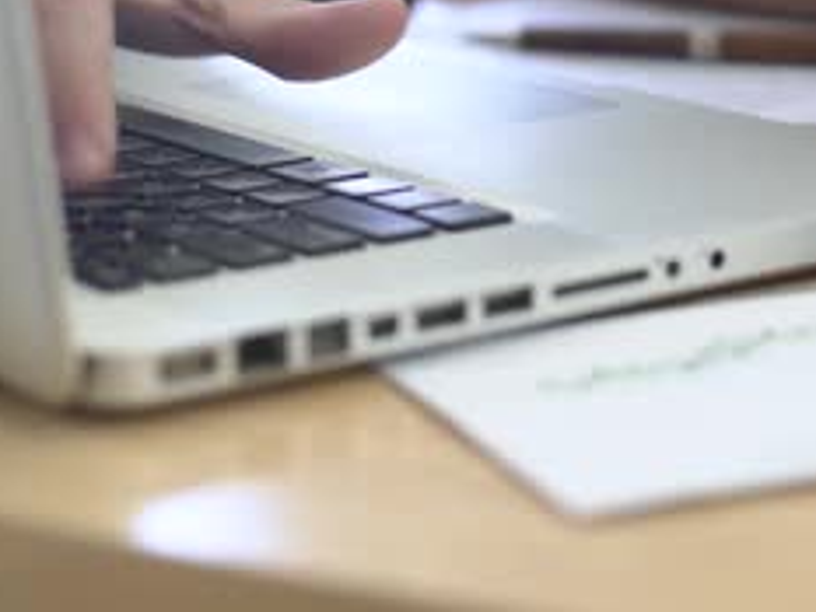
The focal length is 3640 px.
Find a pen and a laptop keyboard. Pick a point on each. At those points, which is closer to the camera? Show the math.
Pen: at (702, 43), depth ≈ 118.2 cm
Laptop keyboard: at (239, 208), depth ≈ 81.6 cm
Compare the depths: 81.6 < 118.2
Closer: laptop keyboard
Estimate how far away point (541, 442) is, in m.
0.722
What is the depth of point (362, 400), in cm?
75.6
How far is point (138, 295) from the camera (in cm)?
76.0
